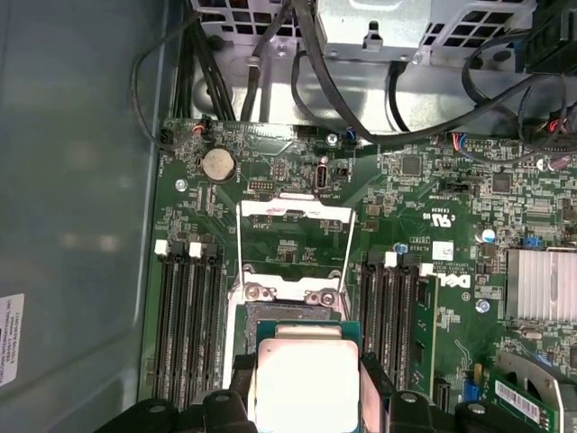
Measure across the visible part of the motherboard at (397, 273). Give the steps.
True size ≈ 25.6 cm
Edge pixels: (150, 261), (570, 283)
Apparent size = √((570 - 150)² + (283 - 261)²) = 421 px
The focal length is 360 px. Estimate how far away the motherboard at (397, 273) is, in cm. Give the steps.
Distance = focal length × true size / apparent size = 360 × 25.6 / 421 = 21.9 cm
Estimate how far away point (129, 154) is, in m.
0.20
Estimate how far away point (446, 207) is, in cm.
22.6
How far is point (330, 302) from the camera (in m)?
0.22
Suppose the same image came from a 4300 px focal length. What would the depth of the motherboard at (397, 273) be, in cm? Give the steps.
Distance = focal length × true size / apparent size = 4300 × 25.6 / 421 = 261.5 cm
